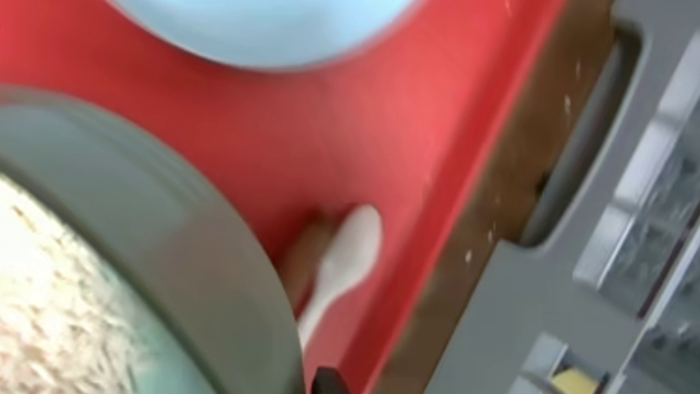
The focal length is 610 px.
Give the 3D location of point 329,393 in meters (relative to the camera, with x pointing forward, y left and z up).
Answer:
(0.081, 0.003, -0.026)

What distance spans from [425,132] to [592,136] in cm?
13.0

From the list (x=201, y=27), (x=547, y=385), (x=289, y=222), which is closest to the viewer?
(x=201, y=27)

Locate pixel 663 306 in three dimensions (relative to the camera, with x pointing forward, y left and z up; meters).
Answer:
(0.333, -0.164, -0.057)

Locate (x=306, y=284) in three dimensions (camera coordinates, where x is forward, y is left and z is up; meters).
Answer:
(0.313, 0.023, -0.045)

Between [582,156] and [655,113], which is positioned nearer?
[655,113]

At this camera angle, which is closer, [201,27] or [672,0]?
[201,27]

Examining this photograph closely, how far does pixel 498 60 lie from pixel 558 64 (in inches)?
2.10

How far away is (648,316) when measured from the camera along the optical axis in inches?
13.17

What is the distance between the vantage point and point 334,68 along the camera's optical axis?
0.283 metres

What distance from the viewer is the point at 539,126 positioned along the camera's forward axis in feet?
1.242

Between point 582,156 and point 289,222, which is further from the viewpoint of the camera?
point 582,156

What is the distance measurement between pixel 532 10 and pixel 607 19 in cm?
7.2

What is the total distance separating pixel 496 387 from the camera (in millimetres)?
386

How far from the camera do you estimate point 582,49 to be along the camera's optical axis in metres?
0.375

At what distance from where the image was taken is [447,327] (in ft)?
1.325

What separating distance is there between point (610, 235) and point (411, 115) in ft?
0.457

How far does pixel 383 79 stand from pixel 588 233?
159 mm

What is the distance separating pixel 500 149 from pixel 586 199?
5.9 cm

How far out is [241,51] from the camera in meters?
0.246

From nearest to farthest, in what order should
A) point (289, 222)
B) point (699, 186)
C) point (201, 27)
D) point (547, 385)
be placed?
point (201, 27) → point (289, 222) → point (699, 186) → point (547, 385)

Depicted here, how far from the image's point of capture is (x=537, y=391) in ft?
1.224

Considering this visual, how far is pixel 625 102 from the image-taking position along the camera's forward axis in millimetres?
361
